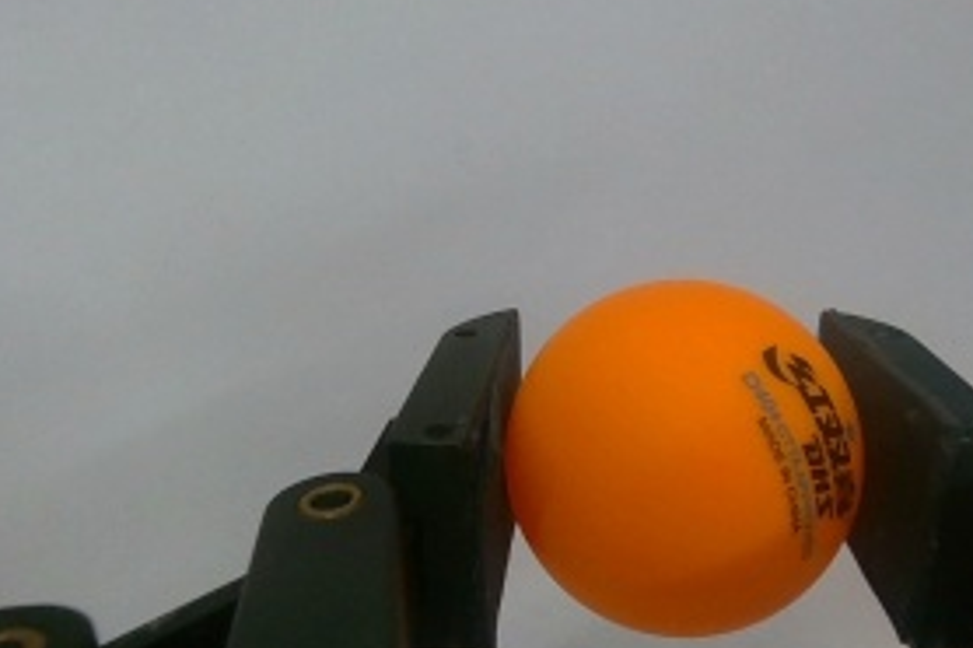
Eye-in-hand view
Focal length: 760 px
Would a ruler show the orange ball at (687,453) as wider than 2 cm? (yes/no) Yes
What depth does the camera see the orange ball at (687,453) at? About 79 mm
